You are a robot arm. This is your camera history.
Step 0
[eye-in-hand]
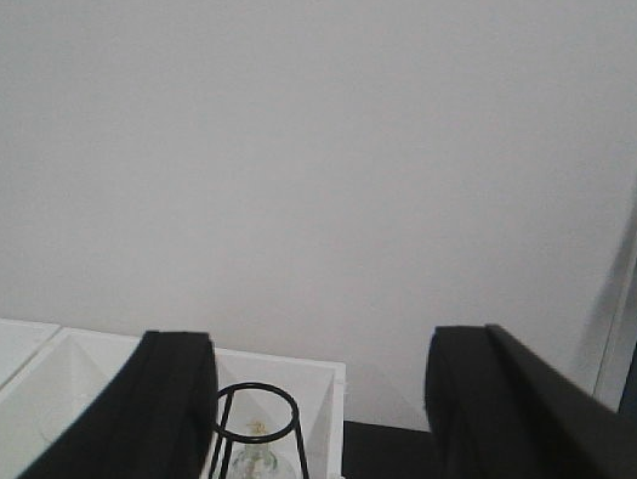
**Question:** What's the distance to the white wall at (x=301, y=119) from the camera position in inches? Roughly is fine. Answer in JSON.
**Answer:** {"result_in": 25}

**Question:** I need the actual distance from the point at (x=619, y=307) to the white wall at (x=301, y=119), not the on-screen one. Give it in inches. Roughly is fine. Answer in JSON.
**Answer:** {"result_in": 16}

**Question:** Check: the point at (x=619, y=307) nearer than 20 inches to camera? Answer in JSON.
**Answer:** {"result": false}

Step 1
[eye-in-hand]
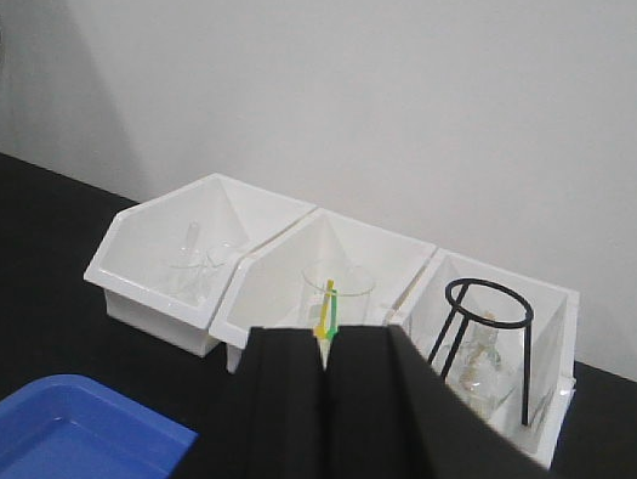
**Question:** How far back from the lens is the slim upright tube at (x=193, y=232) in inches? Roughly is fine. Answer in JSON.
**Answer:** {"result_in": 30}

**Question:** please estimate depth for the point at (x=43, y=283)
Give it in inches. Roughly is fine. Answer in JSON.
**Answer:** {"result_in": 28}

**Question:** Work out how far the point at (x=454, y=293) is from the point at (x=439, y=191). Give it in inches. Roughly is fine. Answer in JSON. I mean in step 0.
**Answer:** {"result_in": 5}

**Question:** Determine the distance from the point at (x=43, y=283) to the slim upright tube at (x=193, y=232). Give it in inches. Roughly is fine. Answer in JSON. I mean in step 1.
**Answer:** {"result_in": 7}

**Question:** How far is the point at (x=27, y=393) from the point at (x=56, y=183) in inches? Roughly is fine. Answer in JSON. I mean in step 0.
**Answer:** {"result_in": 9}

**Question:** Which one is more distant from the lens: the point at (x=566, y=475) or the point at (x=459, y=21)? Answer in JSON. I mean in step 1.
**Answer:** {"result": "point at (x=459, y=21)"}

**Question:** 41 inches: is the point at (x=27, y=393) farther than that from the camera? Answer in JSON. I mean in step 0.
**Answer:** {"result": false}

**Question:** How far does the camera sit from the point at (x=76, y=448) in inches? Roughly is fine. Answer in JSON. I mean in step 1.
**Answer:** {"result_in": 20}

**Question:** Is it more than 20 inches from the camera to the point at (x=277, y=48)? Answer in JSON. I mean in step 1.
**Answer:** {"result": true}

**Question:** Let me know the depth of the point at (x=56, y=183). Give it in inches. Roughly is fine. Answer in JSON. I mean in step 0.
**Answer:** {"result_in": 27}

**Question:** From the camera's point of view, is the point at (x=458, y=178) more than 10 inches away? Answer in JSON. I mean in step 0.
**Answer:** {"result": true}

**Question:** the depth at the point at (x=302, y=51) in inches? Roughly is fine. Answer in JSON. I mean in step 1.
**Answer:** {"result_in": 30}

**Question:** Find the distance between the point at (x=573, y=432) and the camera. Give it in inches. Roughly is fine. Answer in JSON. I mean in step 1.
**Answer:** {"result_in": 24}

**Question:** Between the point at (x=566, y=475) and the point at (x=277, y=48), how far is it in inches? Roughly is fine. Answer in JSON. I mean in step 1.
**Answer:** {"result_in": 23}

